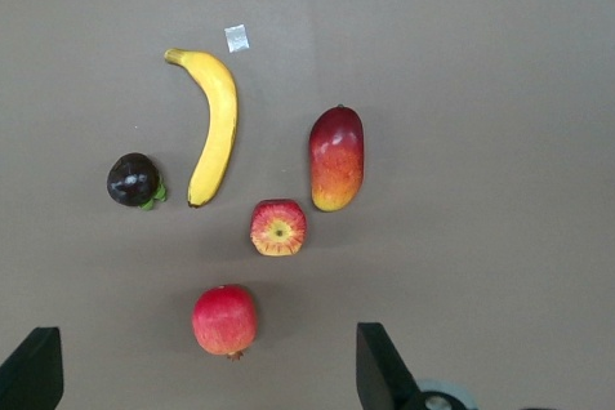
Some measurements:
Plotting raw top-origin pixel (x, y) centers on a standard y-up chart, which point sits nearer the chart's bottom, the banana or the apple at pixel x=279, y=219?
the banana

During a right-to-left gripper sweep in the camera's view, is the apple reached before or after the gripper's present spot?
before

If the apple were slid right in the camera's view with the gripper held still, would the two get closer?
no

